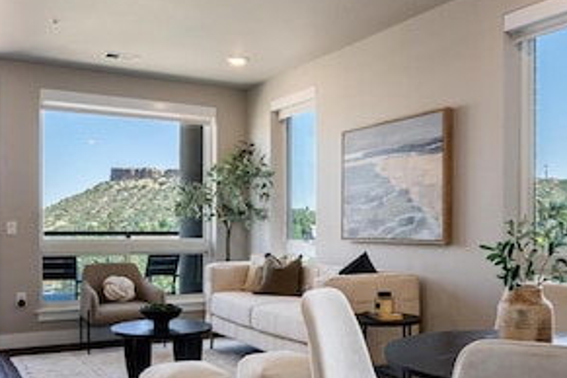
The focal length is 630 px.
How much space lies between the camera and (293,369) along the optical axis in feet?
10.6

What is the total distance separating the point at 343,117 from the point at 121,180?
2.56 m

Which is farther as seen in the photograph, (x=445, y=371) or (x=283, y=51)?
(x=283, y=51)

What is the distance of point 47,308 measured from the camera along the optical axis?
5787 mm

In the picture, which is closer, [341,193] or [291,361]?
[291,361]

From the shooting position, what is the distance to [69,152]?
6.27 meters

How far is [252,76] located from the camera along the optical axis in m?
6.39

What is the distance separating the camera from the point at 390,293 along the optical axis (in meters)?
4.13

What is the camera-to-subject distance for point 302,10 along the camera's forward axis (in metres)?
4.45

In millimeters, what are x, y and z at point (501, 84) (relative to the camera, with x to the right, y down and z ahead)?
(1311, -615, 3801)

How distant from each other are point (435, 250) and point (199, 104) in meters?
3.36

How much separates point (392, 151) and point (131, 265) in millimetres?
2679

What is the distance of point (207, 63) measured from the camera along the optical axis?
231 inches

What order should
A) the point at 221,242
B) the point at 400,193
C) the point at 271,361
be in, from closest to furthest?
the point at 271,361 < the point at 400,193 < the point at 221,242

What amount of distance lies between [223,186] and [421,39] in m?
2.78

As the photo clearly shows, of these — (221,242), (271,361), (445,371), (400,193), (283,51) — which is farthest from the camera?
(221,242)

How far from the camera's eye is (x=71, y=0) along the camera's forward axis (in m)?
4.29

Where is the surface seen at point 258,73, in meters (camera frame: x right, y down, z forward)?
(-0.24, -1.11, 6.23)

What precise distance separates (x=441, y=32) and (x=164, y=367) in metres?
2.82

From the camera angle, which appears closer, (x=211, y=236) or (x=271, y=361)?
(x=271, y=361)

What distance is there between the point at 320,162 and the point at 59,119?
2.64 m

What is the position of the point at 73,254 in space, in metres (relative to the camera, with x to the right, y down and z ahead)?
(-2.03, 0.64, 6.03)

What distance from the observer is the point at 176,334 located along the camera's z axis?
13.5 feet
